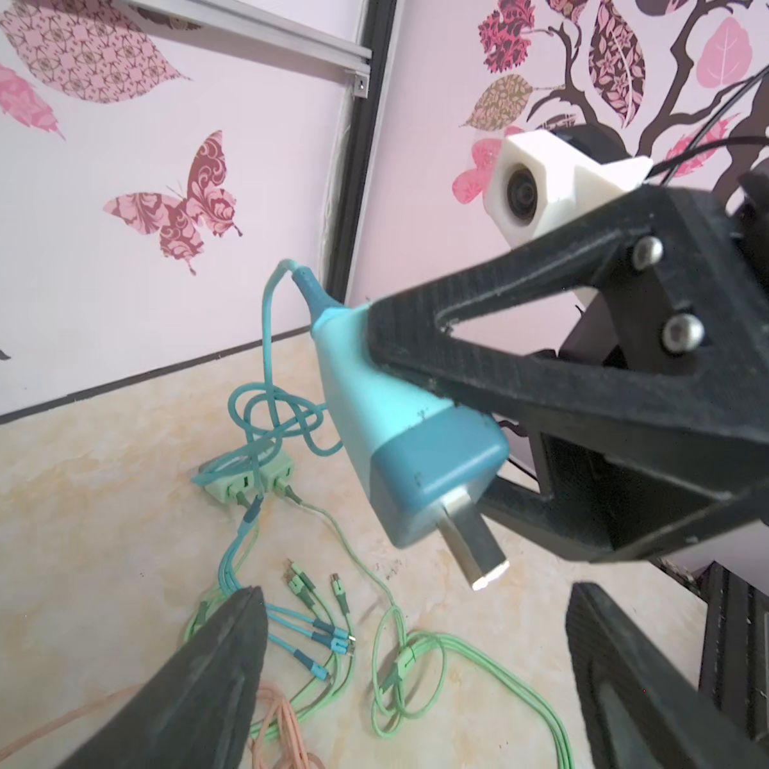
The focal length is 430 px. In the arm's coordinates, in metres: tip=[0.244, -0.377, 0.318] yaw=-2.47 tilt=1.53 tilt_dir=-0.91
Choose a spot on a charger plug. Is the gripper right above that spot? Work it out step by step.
Charger plug: pixel (404, 433)
Going straight down, the gripper lands at: (409, 614)
Error right in the image ≈ -0.010 m
Error up in the image ≈ 0.011 m
Image right, in the arm's axes = (cos(yaw), sin(yaw)) = (cos(-2.47), sin(-2.47)) = (-0.783, -0.622)
Image up, in the arm's axes = (-sin(yaw), cos(yaw)) = (0.622, -0.783)
Move = error right × image right + error up × image up = -0.010 × (-0.783, -0.622) + 0.011 × (0.622, -0.783) = (0.015, -0.002) m
New position = tip + move = (0.244, -0.377) + (0.015, -0.002) = (0.259, -0.379) m
Length of the move = √(0.015² + (-0.002)²) = 0.015 m
Lined up (within 0.02 m)? 0.015 < 0.02, so yes
